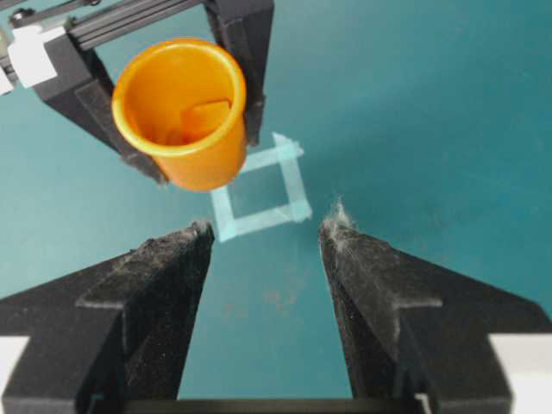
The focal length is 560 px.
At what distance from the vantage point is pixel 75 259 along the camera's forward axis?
0.404 meters

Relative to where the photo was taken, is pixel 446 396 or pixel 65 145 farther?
pixel 65 145

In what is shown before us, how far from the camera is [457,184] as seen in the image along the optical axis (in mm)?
377

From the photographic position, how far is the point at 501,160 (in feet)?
1.240

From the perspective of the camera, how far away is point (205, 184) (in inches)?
10.92

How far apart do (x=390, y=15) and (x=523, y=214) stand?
0.596ft

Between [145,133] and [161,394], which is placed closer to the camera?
[161,394]

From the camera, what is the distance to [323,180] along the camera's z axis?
396 millimetres

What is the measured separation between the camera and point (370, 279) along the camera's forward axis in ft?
0.337

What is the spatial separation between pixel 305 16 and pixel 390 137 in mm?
128

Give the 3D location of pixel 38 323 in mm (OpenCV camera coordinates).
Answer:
(-35, 16, 83)

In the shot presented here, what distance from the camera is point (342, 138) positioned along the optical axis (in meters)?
0.404

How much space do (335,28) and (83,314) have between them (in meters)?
0.394

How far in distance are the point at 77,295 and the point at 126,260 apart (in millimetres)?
22

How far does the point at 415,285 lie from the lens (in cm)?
9.8

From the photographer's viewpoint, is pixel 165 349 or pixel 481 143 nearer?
pixel 165 349

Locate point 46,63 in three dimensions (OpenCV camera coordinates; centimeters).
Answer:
(-9.2, -6.2, 22.9)

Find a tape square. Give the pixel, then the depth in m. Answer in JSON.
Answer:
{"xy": [260, 190], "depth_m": 0.402}
